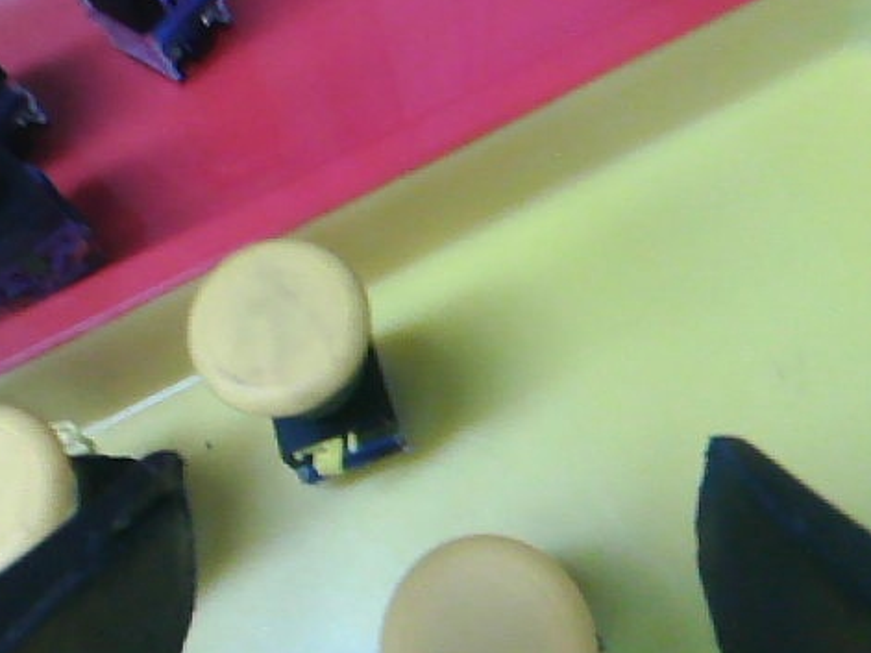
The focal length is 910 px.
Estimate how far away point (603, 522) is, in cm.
23.7
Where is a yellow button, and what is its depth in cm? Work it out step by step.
Location: (490, 648)
Edges: (383, 632), (594, 632)
Apparent span = 594 - 383 = 211 px
Real span ≈ 3.7 cm
Depth = focal length × real span / apparent span = 910 × 3.7 / 211 = 16.0 cm
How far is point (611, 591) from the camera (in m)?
0.231
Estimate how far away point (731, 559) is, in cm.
10.4
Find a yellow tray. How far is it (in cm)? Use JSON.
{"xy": [762, 235], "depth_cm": 26.4}
